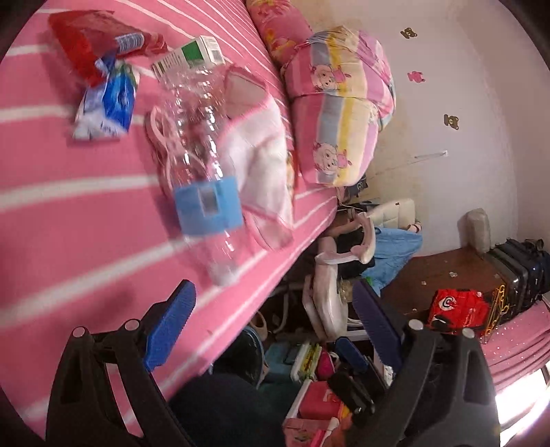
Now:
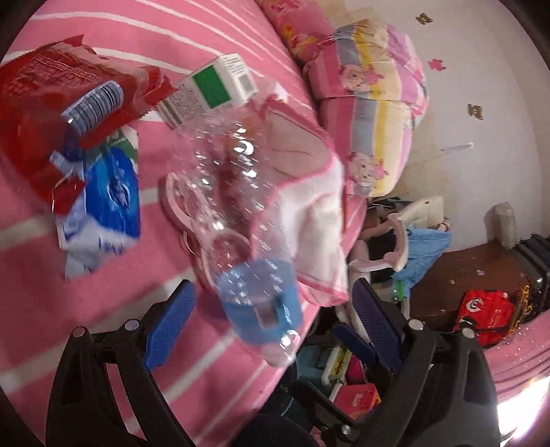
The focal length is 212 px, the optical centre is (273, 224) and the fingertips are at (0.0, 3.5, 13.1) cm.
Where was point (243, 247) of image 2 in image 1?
[200, 170]
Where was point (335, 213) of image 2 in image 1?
[279, 157]
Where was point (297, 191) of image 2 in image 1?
[245, 128]
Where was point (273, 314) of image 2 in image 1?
[213, 200]
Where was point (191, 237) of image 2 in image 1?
[162, 153]
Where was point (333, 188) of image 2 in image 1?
[275, 129]
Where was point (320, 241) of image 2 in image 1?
[265, 174]
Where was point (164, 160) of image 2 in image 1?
[152, 101]
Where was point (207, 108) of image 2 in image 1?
[187, 67]
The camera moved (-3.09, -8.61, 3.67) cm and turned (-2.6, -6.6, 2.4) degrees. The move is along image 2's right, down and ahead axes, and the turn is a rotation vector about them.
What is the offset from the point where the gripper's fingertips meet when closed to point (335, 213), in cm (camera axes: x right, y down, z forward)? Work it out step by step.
Same point in image 1: (279, 157)
Lens distortion: small
Without the rotation = (279, 157) rotated by (2.6, 6.6, -2.4) degrees = (301, 145)
Parallax in y = 145 - 213 = -68 px
Pixels from centre = 145 - 224 = -79 px
Depth = (focal length * move down - pixels from centre * move ahead) / parallax = (212 * (-8.61) - (-79) * 3.67) / (-68) = (-1825.32 - (-289.93)) / (-68) = -1535.39 / (-68) = 22.6 cm
Right of the camera ≈ 6.8 cm
Down from the camera ≈ -1.2 cm
Offset = (right, down, depth) - fingertips = (6.8, -1.2, 22.6) - (0.0, 3.5, 13.1) = (6.8, -4.7, 9.5) cm
If I closed now, would that point be between the fingertips? no
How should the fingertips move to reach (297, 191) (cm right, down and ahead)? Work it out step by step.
Same point in image 1: (245, 128)
Lens distortion: too large to triangulate
Depth ≈ 17.3 cm
Right of the camera = (x - centre x) * depth / focal length = (297 - 273) * 17.3 / 212 = 2.0 cm
Down from the camera = (y - centre y) * depth / focal length = (191 - 224) * 17.3 / 212 = -2.7 cm
Offset = (right, down, depth) - fingertips = (2.0, -2.7, 17.3) - (0.0, 3.5, 13.1) = (2.0, -6.2, 4.2) cm
If I closed now, would that point be between the fingertips? no
